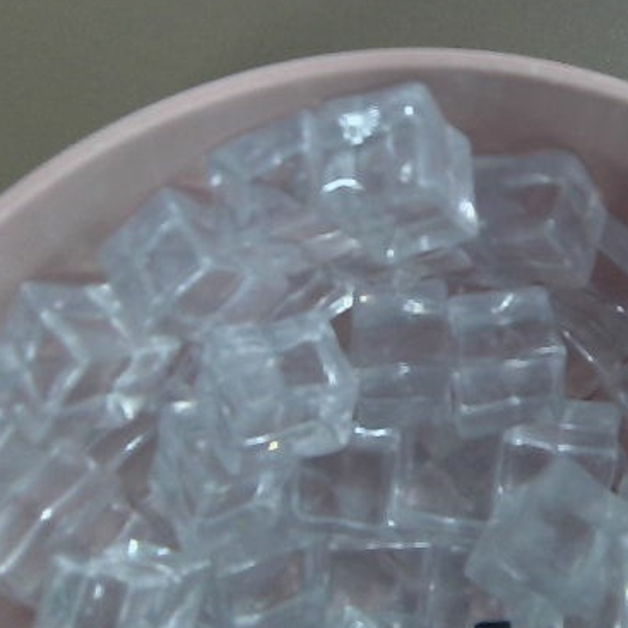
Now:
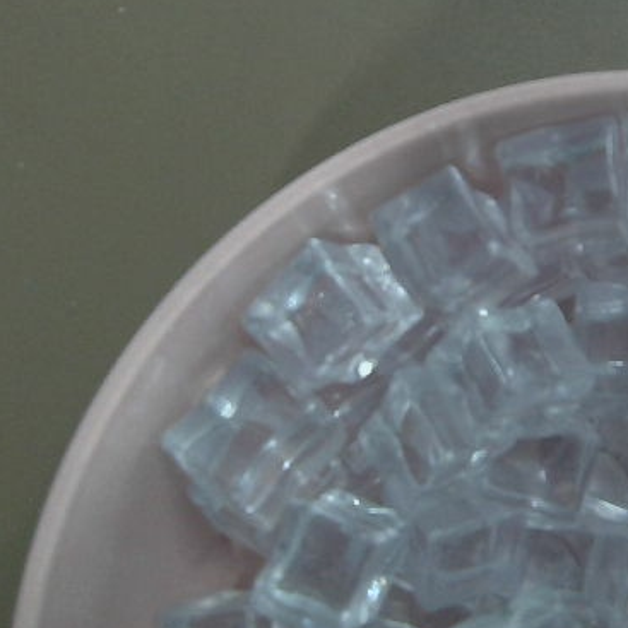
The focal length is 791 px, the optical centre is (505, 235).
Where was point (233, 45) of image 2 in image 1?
[41, 100]
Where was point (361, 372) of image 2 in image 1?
[127, 411]
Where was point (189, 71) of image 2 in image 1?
out of view
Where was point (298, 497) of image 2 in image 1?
[68, 547]
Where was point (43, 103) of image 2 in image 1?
out of view
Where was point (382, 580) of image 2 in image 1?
out of view
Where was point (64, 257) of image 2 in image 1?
out of view
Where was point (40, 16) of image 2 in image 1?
out of view
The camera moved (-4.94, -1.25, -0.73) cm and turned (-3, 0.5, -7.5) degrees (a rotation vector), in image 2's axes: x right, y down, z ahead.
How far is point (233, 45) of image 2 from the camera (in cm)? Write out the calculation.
Same point in image 1: (41, 100)
Lens distortion: small
Without the rotation = (41, 100) rotated by (3, -0.5, 7.5) degrees = (51, -5)
Parallax in x = 51 - 233 = -182 px
Pixels from centre = 51 - 505 = -454 px
Depth = (focal length * move right - pixels from centre * move ahead) / parallax = (791 * (-4.94) - (-454) * (-0.73)) / (-182) = (-3907.54 - 331.42) / (-182) = -4238.96 / (-182) = 23.3 cm
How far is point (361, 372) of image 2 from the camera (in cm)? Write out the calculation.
Same point in image 1: (127, 411)
Lens distortion: small
Without the rotation = (127, 411) rotated by (3, -0.5, 7.5) degrees = (105, 318)
Parallax in x = 105 - 361 = -256 px
Pixels from centre = 105 - 505 = -400 px
Depth = (focal length * move right - pixels from centre * move ahead) / parallax = (791 * (-4.94) - (-400) * (-0.73)) / (-256) = (-3907.54 - 292) / (-256) = -4199.54 / (-256) = 16.4 cm
